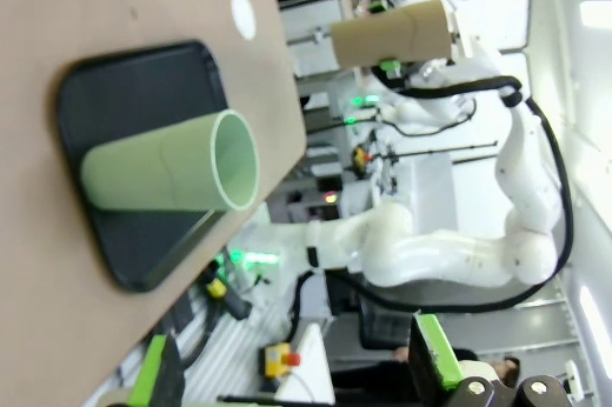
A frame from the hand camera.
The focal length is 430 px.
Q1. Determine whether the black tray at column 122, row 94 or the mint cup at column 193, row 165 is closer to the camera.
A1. The closer one is the mint cup.

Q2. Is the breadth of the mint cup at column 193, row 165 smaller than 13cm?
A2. Yep

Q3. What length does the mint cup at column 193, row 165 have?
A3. I make the mint cup at column 193, row 165 about 17.4cm.

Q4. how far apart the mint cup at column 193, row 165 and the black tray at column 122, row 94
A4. 19.0cm or so.

